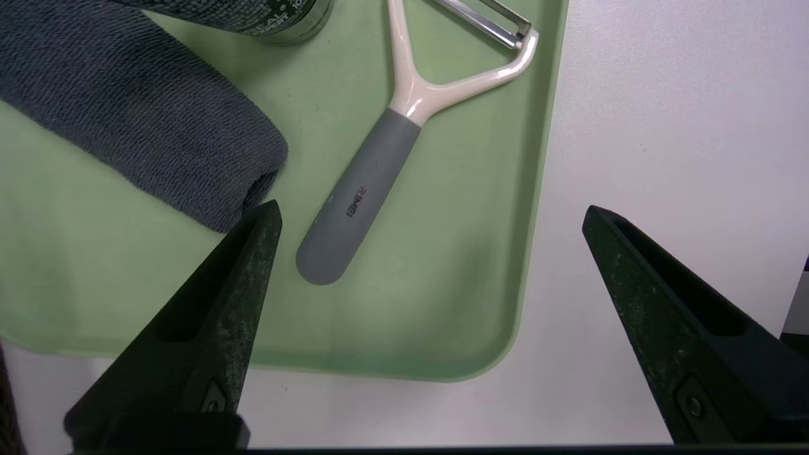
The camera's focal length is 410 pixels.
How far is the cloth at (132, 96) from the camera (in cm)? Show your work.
Actual size ≈ 5.4 cm
Edge pixels: (94, 157), (171, 36)
Apparent size = sqrt((171 - 94)^2 + (157 - 36)^2) = 143 px
Distance from the camera = focal length * actual size / apparent size = 410 * 5.4 / 143 = 15.5 cm
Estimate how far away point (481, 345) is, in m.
0.211
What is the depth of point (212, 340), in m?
0.075
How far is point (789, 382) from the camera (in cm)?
6.5
